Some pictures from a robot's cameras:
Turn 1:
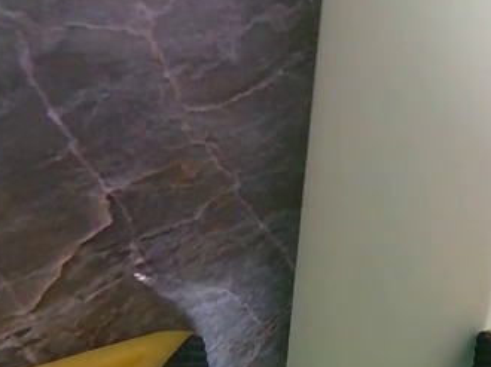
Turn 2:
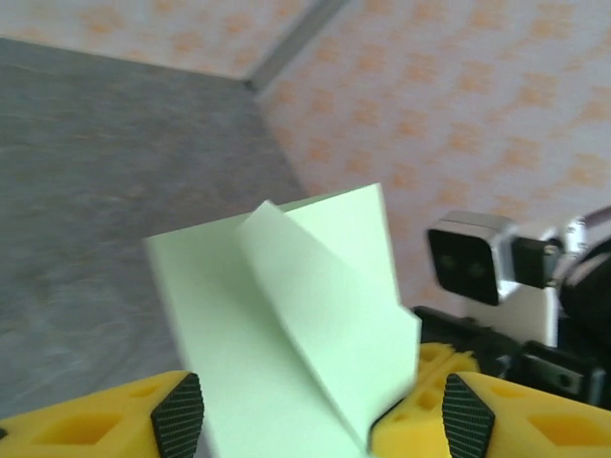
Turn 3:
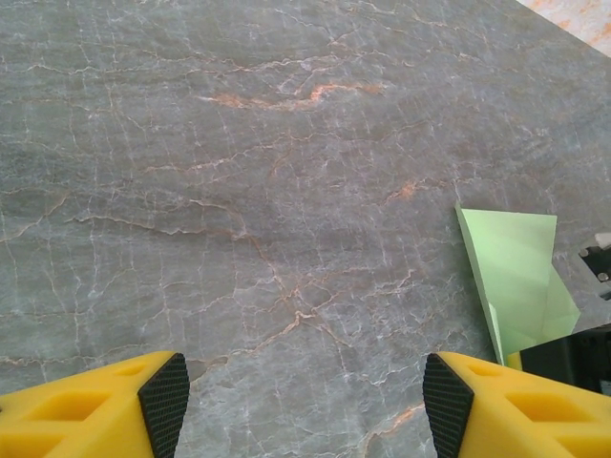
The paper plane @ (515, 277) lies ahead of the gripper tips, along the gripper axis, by 212 mm.
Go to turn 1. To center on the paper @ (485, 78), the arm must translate right.
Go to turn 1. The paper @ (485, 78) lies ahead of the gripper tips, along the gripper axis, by 21 mm.
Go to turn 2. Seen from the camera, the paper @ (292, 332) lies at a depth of 132 mm.
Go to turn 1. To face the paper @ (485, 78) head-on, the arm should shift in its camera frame up.
